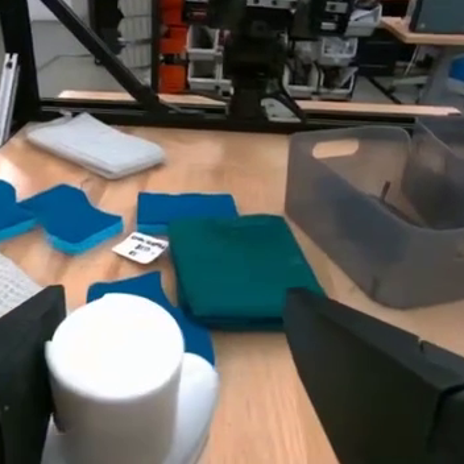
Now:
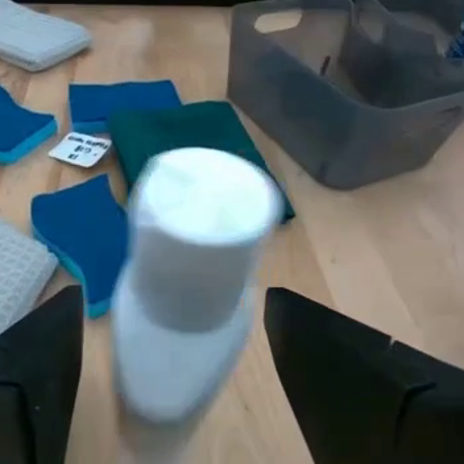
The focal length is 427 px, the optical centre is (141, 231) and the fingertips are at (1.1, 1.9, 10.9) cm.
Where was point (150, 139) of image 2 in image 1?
[204, 244]
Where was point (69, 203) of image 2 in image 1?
[121, 292]
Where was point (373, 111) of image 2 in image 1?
[423, 232]
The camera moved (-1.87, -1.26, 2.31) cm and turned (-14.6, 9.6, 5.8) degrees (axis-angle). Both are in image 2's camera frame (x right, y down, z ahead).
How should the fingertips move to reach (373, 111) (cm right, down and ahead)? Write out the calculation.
Same point in image 1: (423, 232)
Lens distortion: small
Without the rotation = (423, 232) rotated by (14.6, -9.6, -5.8) degrees = (331, 102)
Parallax in x = 331 − 373 = -42 px
Pixels from centre = 331 − 141 = 190 px
Depth = (focal length × move right − pixels from centre × move ahead) / parallax = (427 × (-1.87) − 190 × 2.31) / (-42) = (-798.49 − 438.9) / (-42) = -1237.39 / (-42) = 29.5 cm
Right of the camera ≈ 16.2 cm
Down from the camera ≈ -8.4 cm
From the fingertips = (right, down, depth) − fingertips = (16.2, -8.4, 29.5) − (1.1, 1.9, 10.9) = (15.1, -10.3, 18.6) cm
Between the fingers? no
